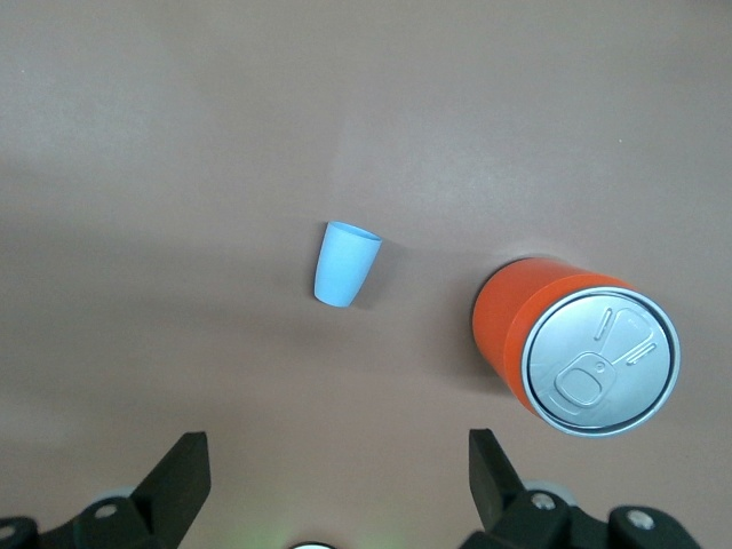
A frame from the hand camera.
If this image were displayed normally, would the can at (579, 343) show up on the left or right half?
right

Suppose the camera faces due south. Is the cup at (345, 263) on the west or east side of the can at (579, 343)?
east

